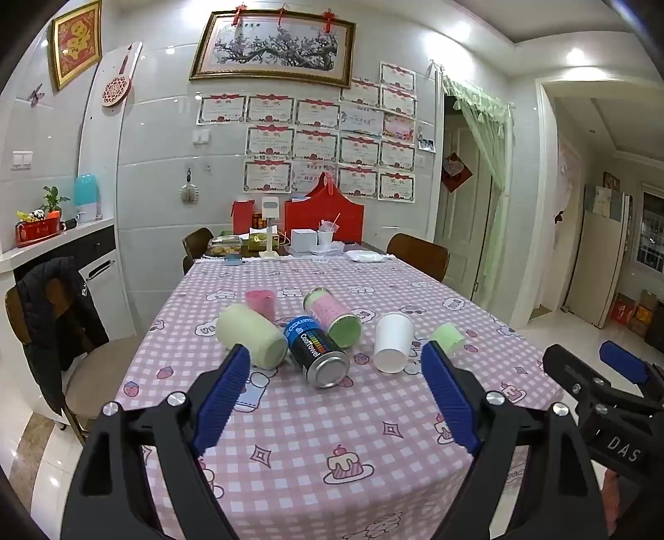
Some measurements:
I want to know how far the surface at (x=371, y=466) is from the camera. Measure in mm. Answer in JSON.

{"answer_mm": 221}

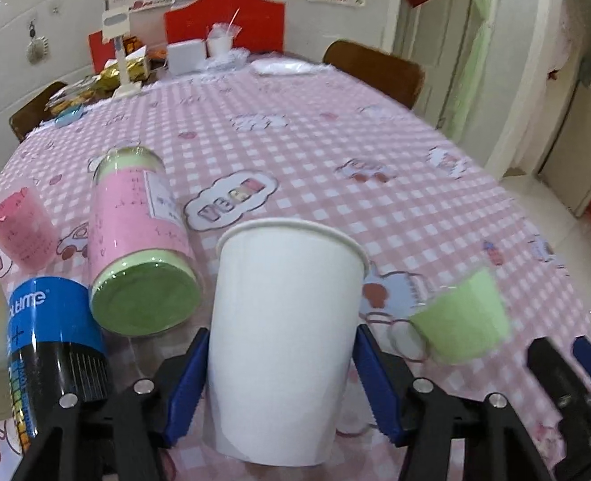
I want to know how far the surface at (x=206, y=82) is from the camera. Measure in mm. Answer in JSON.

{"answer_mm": 513}

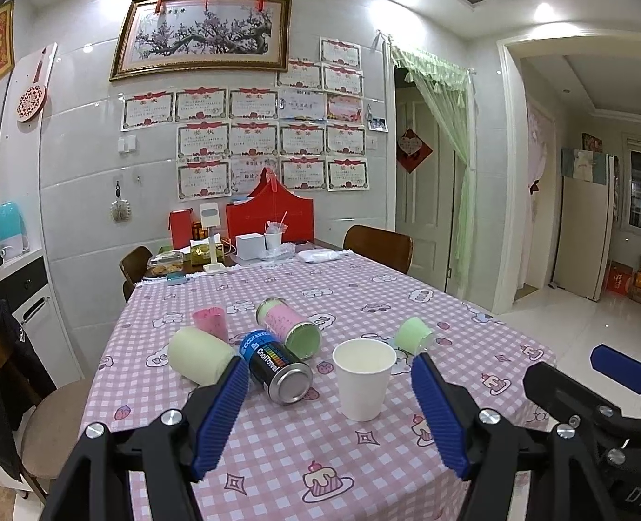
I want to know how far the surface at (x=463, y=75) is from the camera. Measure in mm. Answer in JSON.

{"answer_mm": 1865}

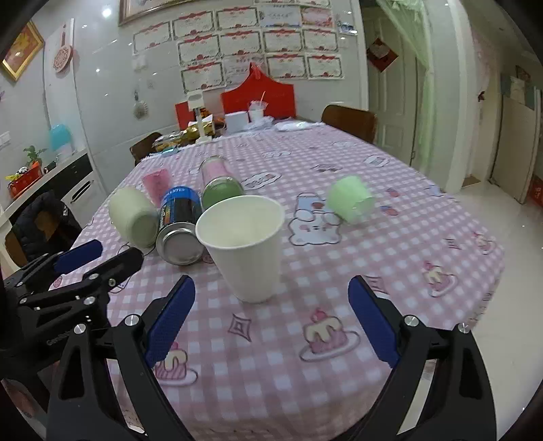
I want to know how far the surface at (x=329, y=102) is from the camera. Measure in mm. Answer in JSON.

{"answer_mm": 1299}

